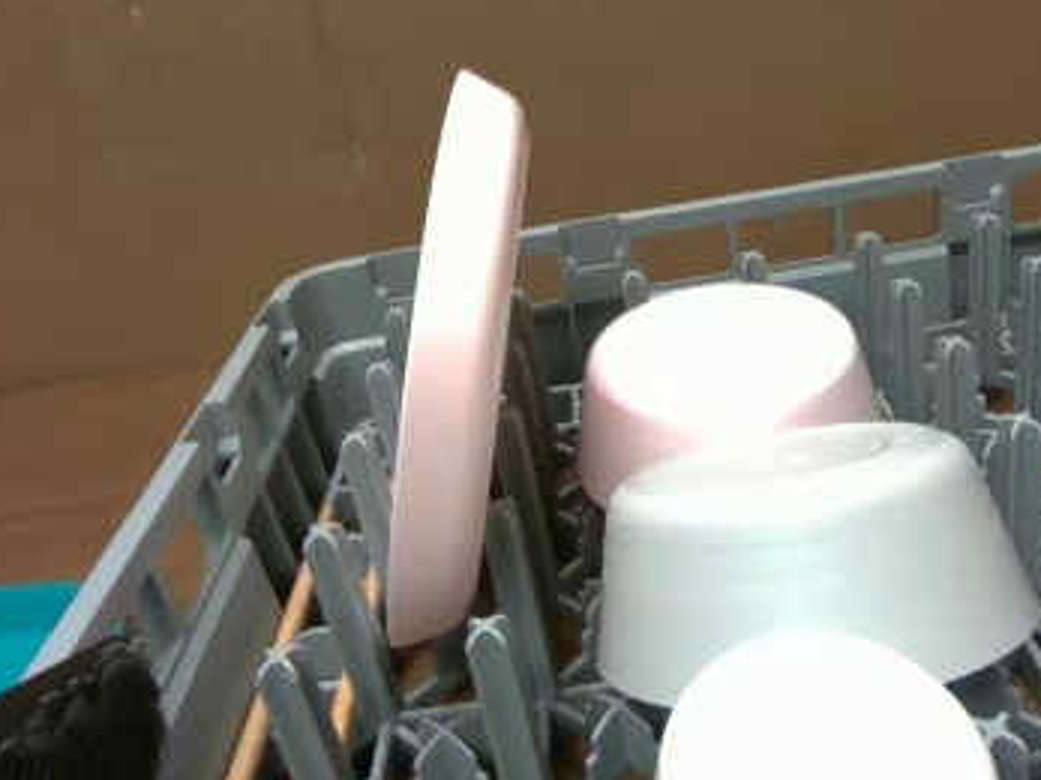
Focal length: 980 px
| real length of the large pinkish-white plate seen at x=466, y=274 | 15.6 cm |
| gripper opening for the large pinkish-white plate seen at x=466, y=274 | 2.3 cm |
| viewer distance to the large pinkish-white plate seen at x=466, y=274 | 24.8 cm |
